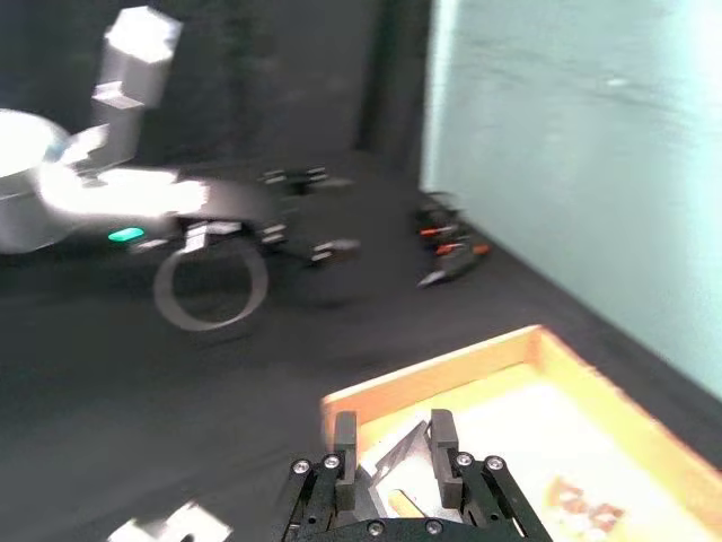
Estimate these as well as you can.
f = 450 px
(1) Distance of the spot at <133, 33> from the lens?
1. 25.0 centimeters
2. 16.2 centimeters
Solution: 1.
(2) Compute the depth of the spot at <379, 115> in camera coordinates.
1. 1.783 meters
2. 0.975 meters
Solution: 2.
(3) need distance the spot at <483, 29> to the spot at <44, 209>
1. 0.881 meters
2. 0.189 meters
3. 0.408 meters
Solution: 1.
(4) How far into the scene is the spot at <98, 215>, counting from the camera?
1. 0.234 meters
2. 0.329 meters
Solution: 2.
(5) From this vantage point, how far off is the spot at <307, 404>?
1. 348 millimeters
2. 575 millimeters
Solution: 1.
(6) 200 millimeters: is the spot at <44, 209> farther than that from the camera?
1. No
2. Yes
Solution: 2.
